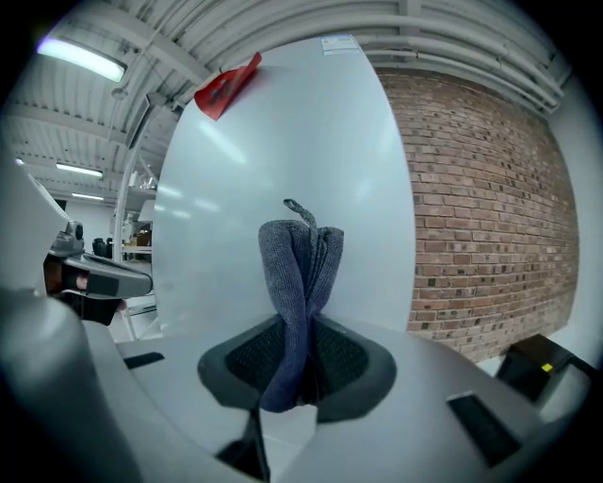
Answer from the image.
Prompt: need distance the point at 207,145 to the blue-grey knitted cloth at 302,270
Response: Best guess: 26.5 centimetres.

Prompt: Is the point at 295,162 nearer to the camera than the blue-grey knitted cloth at 302,270, or the other way round?
Response: The blue-grey knitted cloth at 302,270 is closer.

Prompt: Less than 10 centimetres between the lens and the point at 213,297? (yes/no)
Response: no

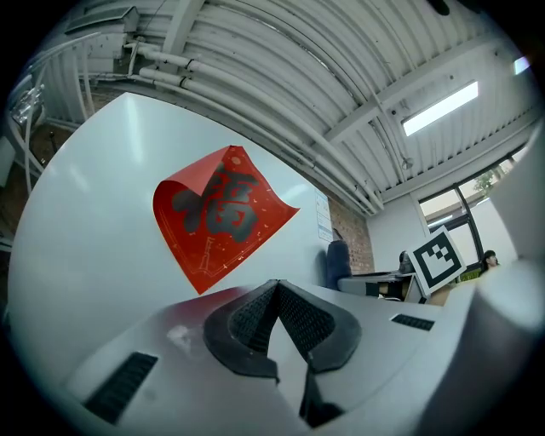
Prompt: need distance the sticker at 221,213 to the point at 361,133
Response: Best guess: 193.7 centimetres.

Prompt: Is the sticker at 221,213 nearer to the camera than the point at 353,136, or the other way round?
Response: The sticker at 221,213 is closer.

Prompt: Less than 20 centimetres between the lens and the point at 218,263? (yes/no)
Response: yes

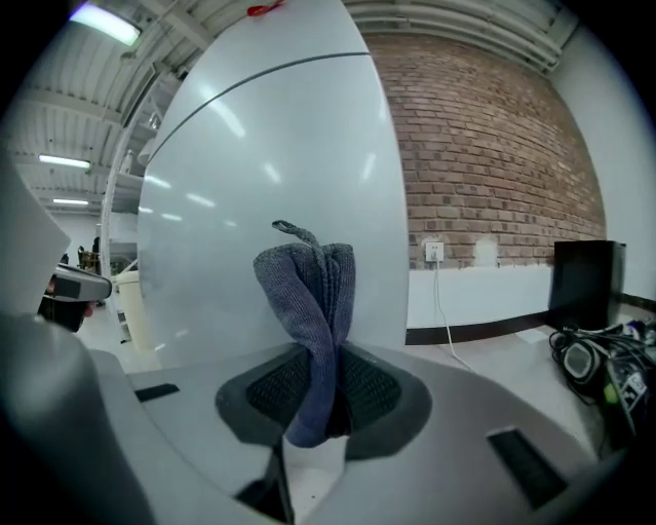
Prompt: need distance the point at 369,215 to the blue-grey cloth at 307,308
Response: Best guess: 8.2 centimetres.

Prompt: Is the blue-grey cloth at 307,308 nearer to the camera than the point at 229,154, or the other way round?
Response: The blue-grey cloth at 307,308 is closer.

Prompt: Less than 7 centimetres between the lens and the point at 369,215? (yes/no)
Response: no

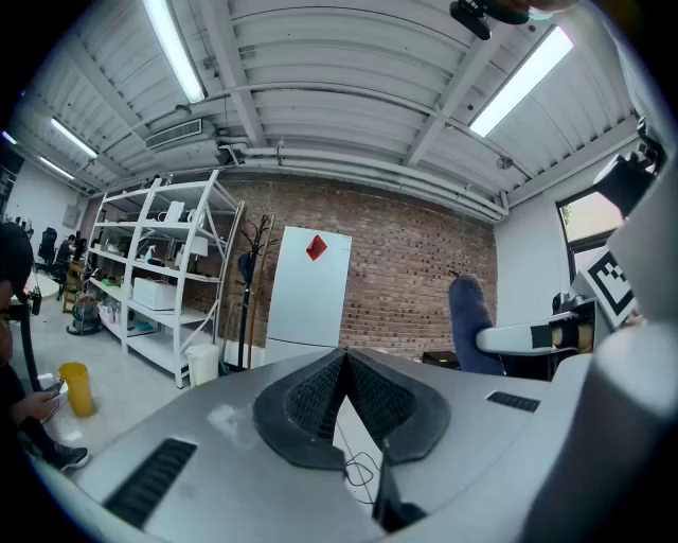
Prompt: need distance the point at 370,336 to the white fridge at 307,286
Response: Best guess: 102.8 centimetres.

Prompt: Is the white fridge at 307,286 nearer to the camera than the point at 375,175, or the other way round?
Response: The white fridge at 307,286 is closer.

Prompt: Less than 120 centimetres between the lens and the point at 370,336? (yes/no)
Response: no

